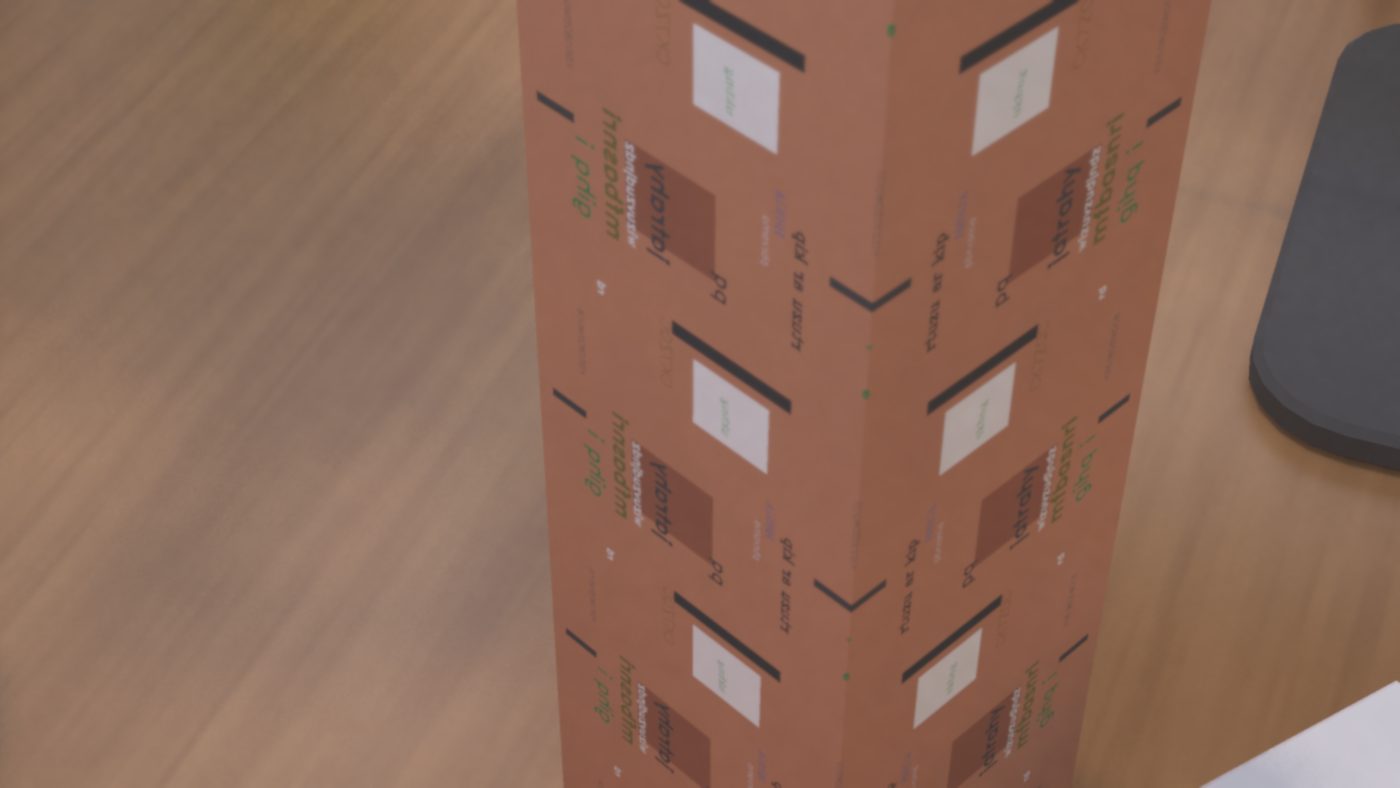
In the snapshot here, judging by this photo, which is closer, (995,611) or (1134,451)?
(995,611)

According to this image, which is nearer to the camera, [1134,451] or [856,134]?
[856,134]

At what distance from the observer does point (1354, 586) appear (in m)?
0.489

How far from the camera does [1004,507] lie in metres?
0.360

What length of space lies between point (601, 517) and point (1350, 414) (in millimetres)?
207

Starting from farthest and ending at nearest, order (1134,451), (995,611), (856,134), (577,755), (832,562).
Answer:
(1134,451) > (577,755) > (995,611) > (832,562) > (856,134)

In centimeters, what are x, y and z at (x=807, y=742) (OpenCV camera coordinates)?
(1.7, 5.5, 36.8)

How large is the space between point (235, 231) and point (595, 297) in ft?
0.811

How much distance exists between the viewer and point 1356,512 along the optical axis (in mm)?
505

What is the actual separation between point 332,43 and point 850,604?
344 mm

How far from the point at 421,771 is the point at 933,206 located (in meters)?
0.201

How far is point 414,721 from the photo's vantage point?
461 mm

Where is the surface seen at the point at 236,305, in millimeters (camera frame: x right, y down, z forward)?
(-110, -21, 554)

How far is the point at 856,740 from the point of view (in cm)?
36.3

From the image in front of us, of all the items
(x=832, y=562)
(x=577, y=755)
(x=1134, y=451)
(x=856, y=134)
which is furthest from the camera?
(x=1134, y=451)

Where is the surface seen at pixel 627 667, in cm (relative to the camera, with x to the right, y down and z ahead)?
(-1.2, 4.7, 40.2)

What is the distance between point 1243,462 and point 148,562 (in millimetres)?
239

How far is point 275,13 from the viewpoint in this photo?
25.40 inches

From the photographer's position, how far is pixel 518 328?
548mm

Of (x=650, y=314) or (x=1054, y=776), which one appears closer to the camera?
(x=650, y=314)

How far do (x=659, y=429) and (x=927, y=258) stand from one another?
6.6cm

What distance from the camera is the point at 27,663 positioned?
1.549ft

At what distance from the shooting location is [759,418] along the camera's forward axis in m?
0.332
